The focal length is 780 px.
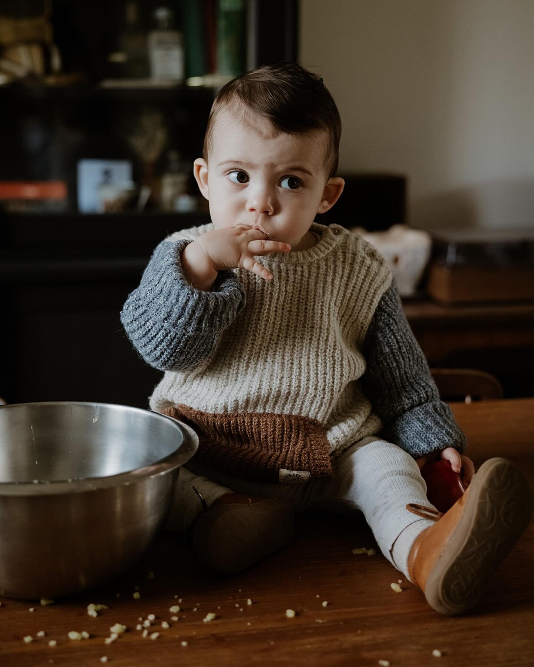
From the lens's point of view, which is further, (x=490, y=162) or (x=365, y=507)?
(x=490, y=162)

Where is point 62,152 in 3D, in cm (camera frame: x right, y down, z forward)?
(-63, -56, 239)

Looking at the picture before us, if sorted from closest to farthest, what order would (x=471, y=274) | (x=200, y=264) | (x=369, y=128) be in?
1. (x=200, y=264)
2. (x=471, y=274)
3. (x=369, y=128)

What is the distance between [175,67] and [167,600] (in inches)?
74.6

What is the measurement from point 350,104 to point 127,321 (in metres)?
1.81

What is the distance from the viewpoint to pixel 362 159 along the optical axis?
2.57 metres

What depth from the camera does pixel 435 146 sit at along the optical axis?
2600 millimetres

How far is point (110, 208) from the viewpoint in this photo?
2.31 metres

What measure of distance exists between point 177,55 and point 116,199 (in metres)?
0.47

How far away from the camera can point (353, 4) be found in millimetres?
2418

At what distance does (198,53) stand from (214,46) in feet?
0.19

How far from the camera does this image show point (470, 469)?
990 mm

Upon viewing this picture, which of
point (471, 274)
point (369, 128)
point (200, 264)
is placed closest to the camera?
point (200, 264)

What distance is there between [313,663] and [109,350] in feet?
5.37

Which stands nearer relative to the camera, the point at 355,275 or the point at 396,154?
the point at 355,275

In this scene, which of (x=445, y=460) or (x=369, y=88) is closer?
(x=445, y=460)

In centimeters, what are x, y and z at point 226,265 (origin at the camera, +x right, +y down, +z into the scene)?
(-5, -8, 88)

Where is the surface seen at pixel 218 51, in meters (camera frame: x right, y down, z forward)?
(-0.14, -0.82, 2.27)

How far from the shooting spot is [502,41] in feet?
8.31

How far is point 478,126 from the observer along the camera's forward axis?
2.61 metres

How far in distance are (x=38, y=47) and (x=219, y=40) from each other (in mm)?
529

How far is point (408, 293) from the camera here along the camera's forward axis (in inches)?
87.2

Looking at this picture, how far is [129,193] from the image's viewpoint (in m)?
2.32
